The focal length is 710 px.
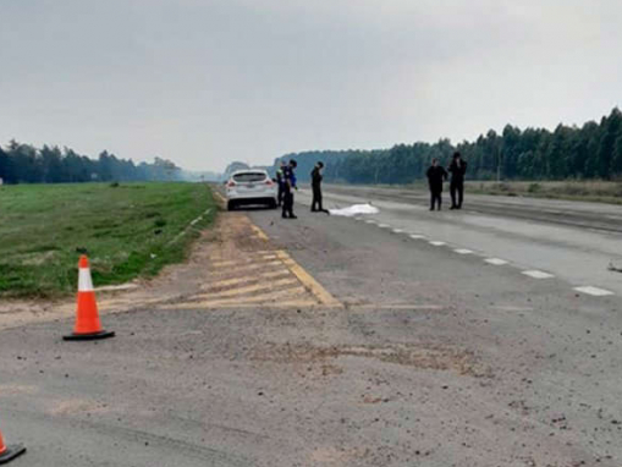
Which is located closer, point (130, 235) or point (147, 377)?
point (147, 377)

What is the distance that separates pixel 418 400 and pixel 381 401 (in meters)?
0.25

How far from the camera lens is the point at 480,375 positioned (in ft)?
17.5

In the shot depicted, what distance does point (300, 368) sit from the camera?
5687 mm

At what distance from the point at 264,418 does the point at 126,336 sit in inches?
113

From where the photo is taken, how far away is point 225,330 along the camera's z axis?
23.4 feet

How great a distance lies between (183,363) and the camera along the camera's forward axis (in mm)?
5960

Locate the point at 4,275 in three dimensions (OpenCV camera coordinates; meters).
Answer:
(-4.38, 0.60, 10.45)

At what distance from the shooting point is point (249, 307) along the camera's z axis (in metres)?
8.33

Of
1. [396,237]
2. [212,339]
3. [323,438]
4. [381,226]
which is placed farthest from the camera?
[381,226]

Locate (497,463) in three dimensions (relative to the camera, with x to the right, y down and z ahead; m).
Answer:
(1.00, 1.23, 3.77)

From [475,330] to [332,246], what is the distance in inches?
324

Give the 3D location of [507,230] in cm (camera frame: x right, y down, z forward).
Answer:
(508, -8, 1815)

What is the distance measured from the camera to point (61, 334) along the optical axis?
726 centimetres

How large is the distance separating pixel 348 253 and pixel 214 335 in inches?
270

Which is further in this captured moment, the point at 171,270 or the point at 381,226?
the point at 381,226

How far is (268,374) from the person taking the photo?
555cm

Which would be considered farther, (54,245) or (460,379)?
(54,245)

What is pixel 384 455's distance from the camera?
12.9ft

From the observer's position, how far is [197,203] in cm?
3438

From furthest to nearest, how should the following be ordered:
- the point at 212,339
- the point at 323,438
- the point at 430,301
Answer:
1. the point at 430,301
2. the point at 212,339
3. the point at 323,438

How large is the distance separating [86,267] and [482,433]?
4492mm

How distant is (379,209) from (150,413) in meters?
25.6
